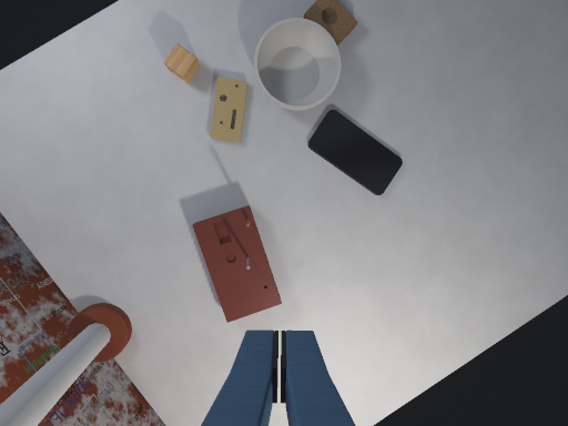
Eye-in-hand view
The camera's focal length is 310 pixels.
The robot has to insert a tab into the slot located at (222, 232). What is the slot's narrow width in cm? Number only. 2
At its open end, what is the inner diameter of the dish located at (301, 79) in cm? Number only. 12
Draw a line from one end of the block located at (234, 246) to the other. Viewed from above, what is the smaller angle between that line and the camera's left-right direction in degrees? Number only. 72
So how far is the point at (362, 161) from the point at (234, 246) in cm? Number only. 25
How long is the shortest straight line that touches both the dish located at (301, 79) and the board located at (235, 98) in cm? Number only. 2
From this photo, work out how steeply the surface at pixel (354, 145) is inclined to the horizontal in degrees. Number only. 0
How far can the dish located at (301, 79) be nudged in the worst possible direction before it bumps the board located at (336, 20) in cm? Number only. 1
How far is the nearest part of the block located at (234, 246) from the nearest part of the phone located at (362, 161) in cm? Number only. 13
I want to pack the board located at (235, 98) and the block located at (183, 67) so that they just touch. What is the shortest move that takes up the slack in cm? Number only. 3
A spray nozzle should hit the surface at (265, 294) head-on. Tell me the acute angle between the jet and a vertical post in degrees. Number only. 1
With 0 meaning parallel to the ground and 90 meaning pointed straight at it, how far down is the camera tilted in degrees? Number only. 82
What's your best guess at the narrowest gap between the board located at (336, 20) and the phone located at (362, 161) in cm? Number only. 9
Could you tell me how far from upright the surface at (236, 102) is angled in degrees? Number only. 90
